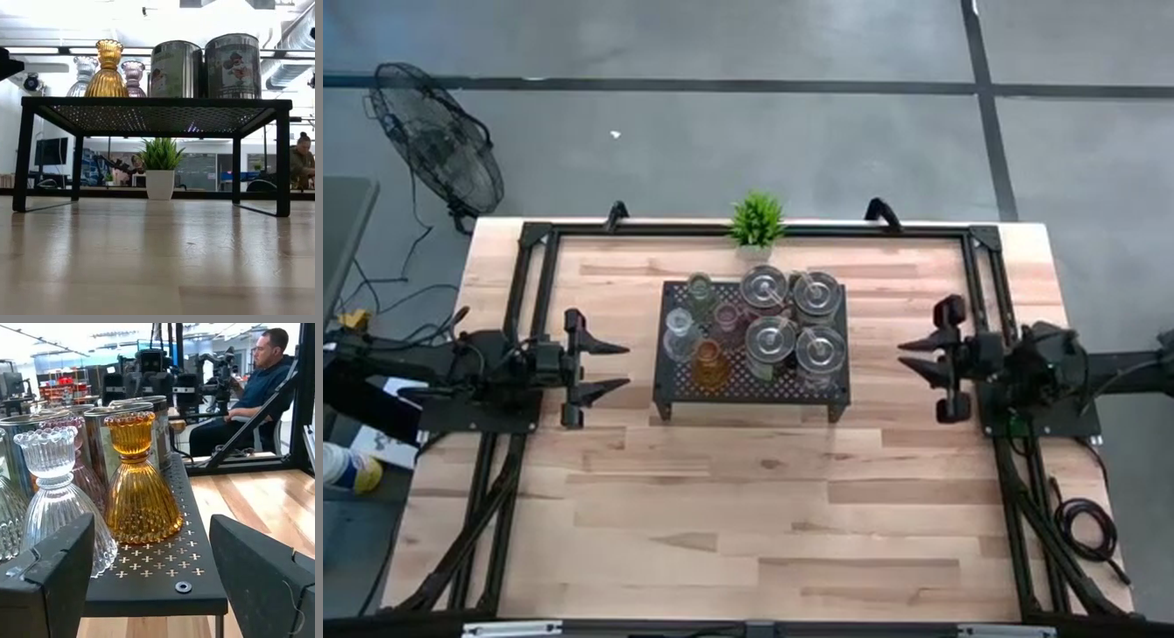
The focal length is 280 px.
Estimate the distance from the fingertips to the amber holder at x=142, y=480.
The gap is 10.6 centimetres.
